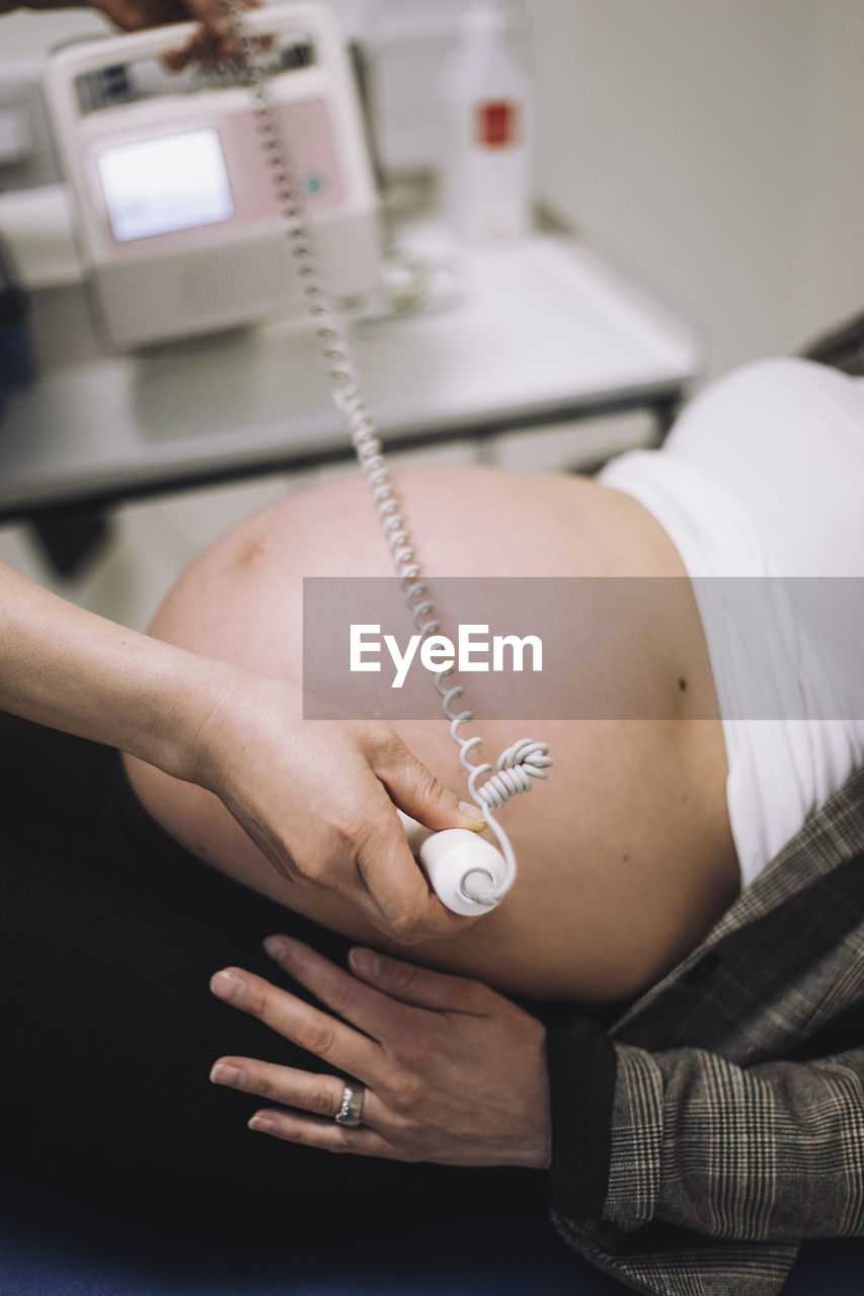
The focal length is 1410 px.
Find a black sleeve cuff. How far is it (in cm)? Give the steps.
Location: (580, 1116)
Edges: (580, 1018), (580, 1217)
Span in pixels = 1217 − 1018 = 199 px
Real span ≈ 9.5 cm
Depth = focal length × real span / span in pixels = 1410 × 9.5 / 199 = 67.3 cm
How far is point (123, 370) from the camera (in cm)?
113.5
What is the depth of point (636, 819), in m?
0.715
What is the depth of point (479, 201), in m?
1.334
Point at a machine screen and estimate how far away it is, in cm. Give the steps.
Location: (165, 184)
Edges: (105, 195), (226, 172)
Span in pixels = √((226 − 105)² + (195 − 172)²) = 123 px
Real span ≈ 8.9 cm
Depth = focal length × real span / span in pixels = 1410 × 8.9 / 123 = 102.0 cm
